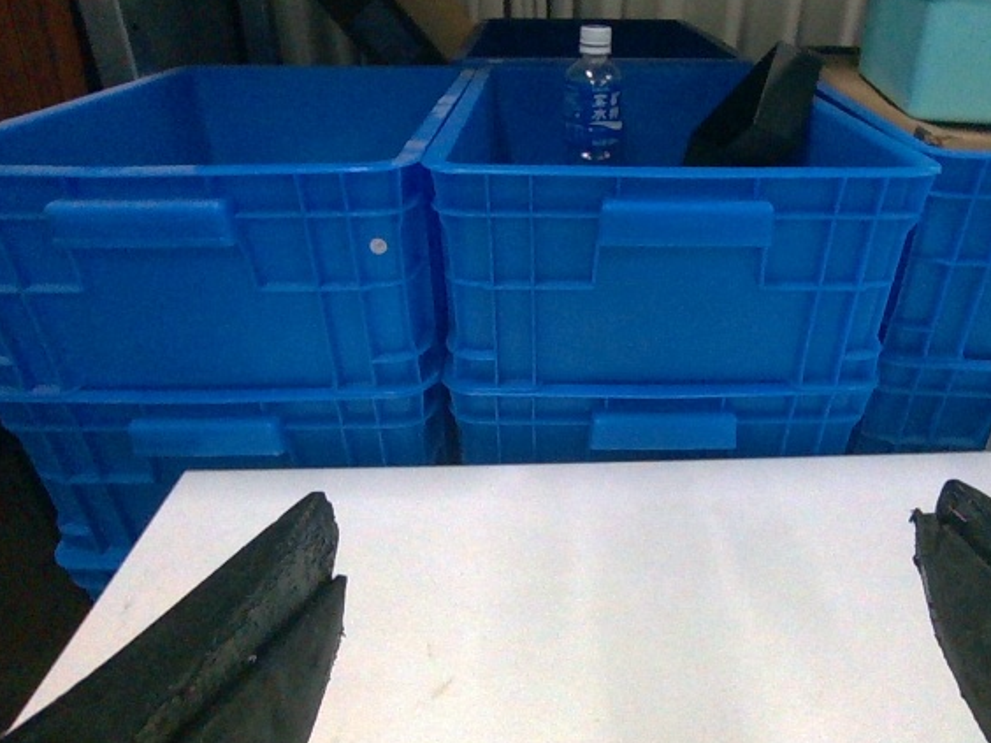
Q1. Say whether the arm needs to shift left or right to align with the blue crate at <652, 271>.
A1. right

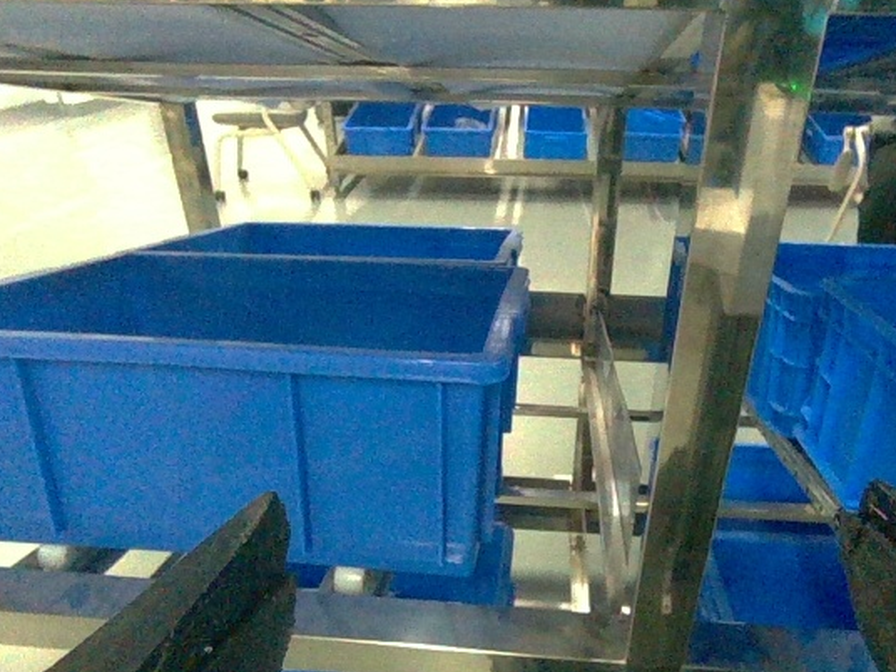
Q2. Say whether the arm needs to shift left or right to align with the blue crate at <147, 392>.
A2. left

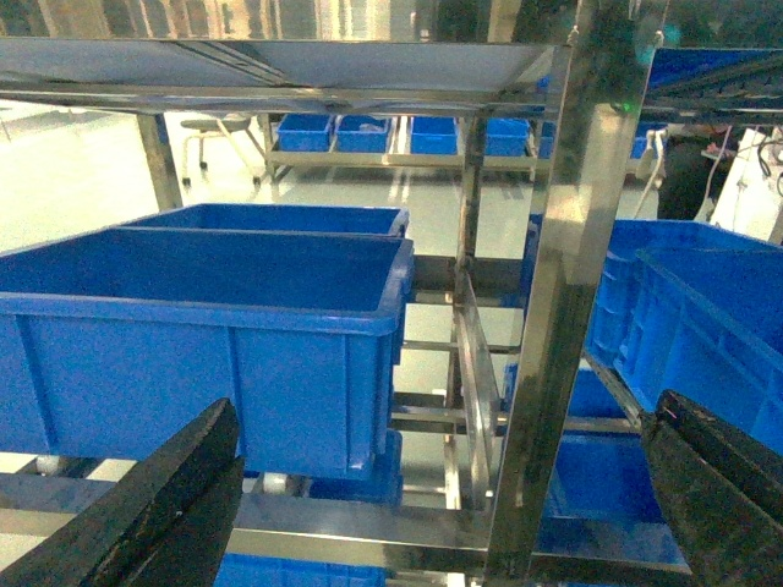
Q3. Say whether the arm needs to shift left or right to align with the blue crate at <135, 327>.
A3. left

